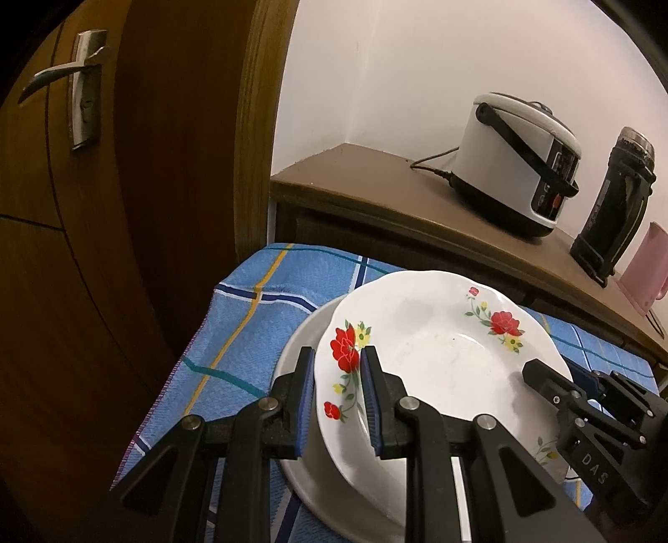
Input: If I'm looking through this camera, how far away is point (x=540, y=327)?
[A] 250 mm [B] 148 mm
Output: B
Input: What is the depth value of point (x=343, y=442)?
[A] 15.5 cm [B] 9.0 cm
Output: B
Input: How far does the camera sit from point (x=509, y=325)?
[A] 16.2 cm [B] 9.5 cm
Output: A
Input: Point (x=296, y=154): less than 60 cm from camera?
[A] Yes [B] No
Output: A
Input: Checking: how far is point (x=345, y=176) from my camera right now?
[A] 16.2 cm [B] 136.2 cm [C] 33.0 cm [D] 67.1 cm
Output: C
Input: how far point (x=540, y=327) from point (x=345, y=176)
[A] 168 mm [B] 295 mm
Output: B
